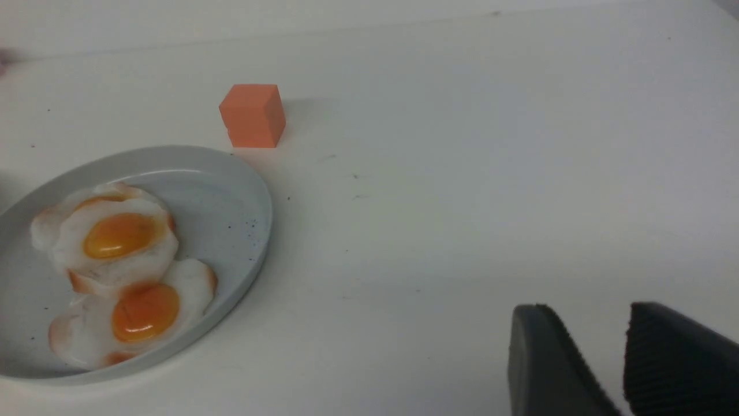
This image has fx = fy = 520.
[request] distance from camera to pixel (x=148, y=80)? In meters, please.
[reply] Measured from the camera, pixel (x=148, y=80) is 0.507 m away.
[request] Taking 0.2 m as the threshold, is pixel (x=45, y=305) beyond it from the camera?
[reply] yes
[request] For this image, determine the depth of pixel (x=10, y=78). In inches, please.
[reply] The distance from the camera to pixel (x=10, y=78) is 21.0 in.
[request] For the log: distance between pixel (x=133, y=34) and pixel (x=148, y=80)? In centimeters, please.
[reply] The segment joining pixel (x=133, y=34) and pixel (x=148, y=80) has a length of 8.3 cm.
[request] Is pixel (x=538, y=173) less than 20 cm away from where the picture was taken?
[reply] no
